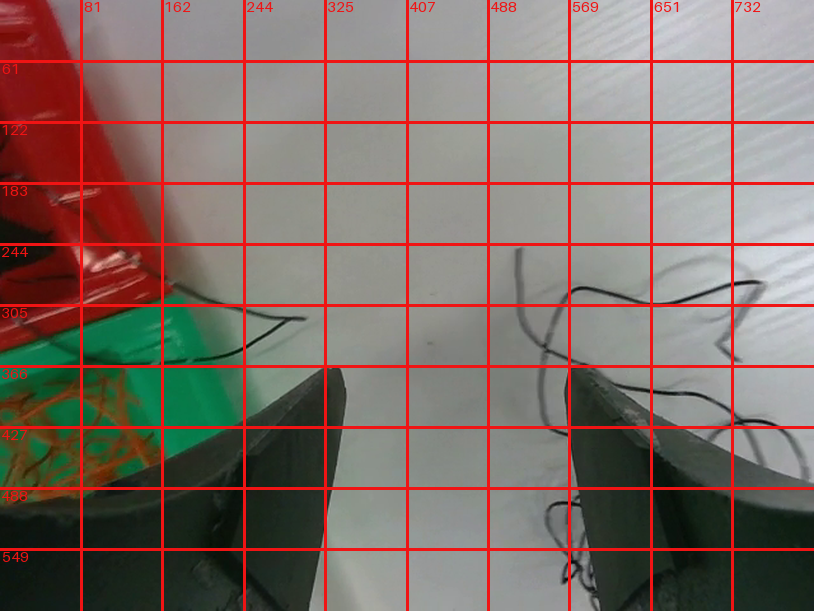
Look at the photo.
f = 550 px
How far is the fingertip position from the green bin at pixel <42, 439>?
24 centimetres
